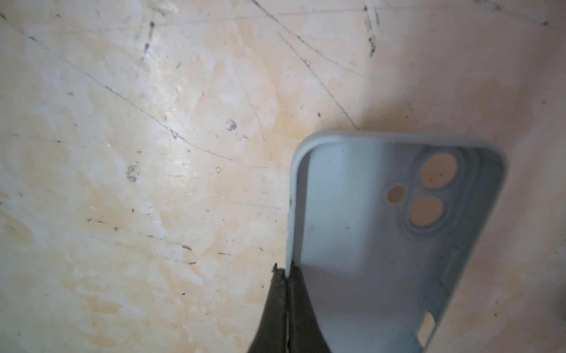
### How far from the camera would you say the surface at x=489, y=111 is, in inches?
3

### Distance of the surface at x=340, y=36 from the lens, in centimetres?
8

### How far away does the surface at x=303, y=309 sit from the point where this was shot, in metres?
0.07

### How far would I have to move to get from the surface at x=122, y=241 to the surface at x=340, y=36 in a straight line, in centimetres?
14

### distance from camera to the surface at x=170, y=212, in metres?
0.10

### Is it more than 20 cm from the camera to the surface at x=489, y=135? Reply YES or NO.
NO

